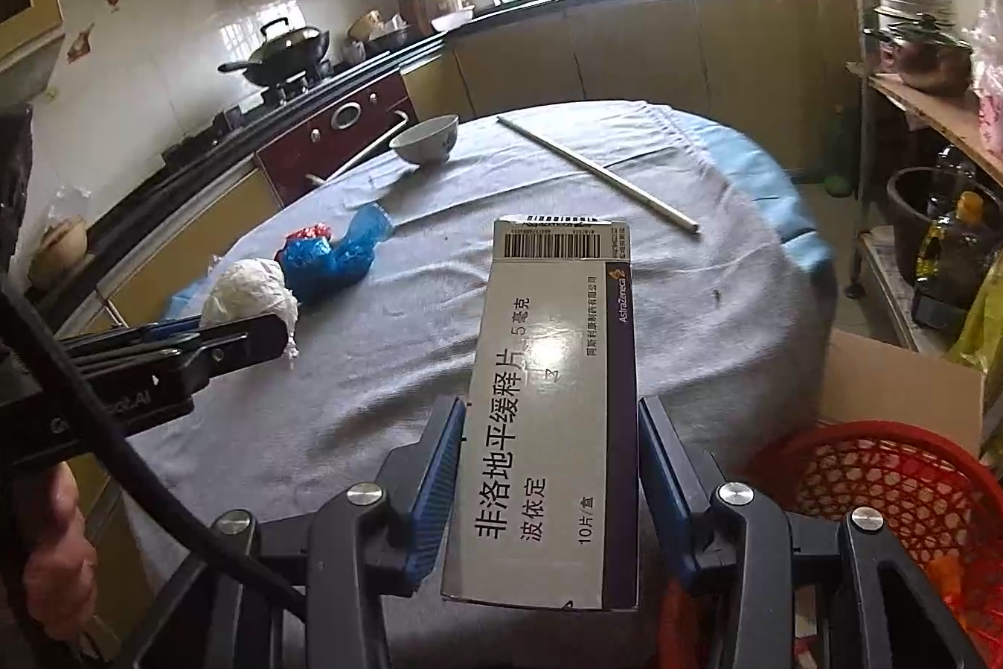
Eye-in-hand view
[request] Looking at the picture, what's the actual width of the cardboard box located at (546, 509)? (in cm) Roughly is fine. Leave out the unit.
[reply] 4
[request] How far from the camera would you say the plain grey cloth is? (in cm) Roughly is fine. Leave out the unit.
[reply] 26
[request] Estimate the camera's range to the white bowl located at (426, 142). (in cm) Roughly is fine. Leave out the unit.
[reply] 64
